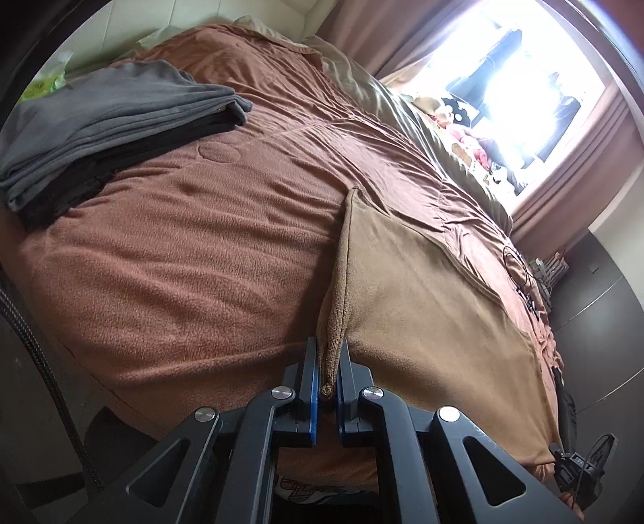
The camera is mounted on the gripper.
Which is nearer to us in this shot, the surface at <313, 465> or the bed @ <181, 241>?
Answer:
The surface at <313, 465>.
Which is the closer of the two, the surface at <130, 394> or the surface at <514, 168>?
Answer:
The surface at <130, 394>.
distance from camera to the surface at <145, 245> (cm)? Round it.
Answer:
14 centimetres.
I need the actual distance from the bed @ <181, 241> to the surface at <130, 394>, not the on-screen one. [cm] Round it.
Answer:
11 centimetres.
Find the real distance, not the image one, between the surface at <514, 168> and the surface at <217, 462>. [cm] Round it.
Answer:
232 centimetres.
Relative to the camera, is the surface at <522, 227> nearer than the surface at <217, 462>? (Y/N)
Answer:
N.
